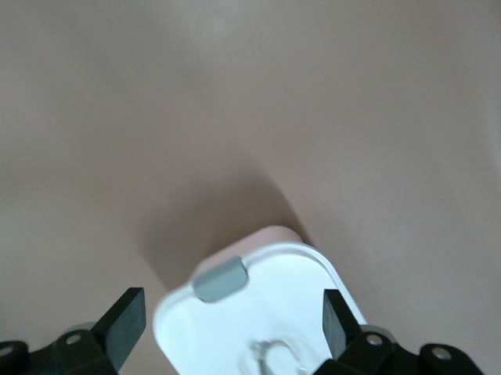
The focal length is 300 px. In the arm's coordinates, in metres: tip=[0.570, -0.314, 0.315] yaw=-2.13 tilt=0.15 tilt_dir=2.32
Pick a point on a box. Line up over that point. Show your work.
Box: at (266, 312)
Going straight down, the gripper lands at: (254, 183)
Offset right in the picture ≈ 0.017 m
Offset up in the picture ≈ -0.124 m
Picture right, in the arm's axes = (cos(yaw), sin(yaw)) = (cos(-2.13), sin(-2.13)) = (-0.531, -0.848)
Picture up, in the arm's axes = (-sin(yaw), cos(yaw)) = (0.848, -0.531)
Move = offset right * picture right + offset up * picture up = 0.017 * (-0.531, -0.848) + (-0.124) * (0.848, -0.531) = (-0.114, 0.051) m
Goal = tip + move = (0.570, -0.314) + (-0.114, 0.051) = (0.456, -0.263) m
Distance to move = sqrt((-0.114)^2 + 0.051^2) = 0.125 m
Already lined up (within 0.02 m)? 0.125 >= 0.02, so no
